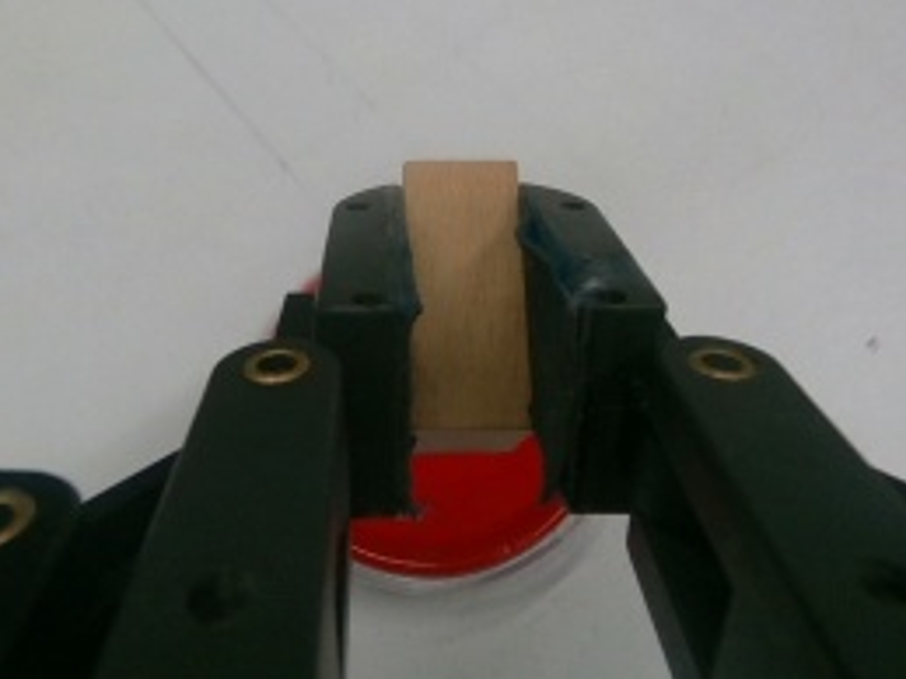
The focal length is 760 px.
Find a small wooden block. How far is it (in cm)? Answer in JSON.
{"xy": [466, 344], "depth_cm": 10.2}
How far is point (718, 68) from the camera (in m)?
0.21
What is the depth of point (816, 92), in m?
0.20
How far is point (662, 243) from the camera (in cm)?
18.7
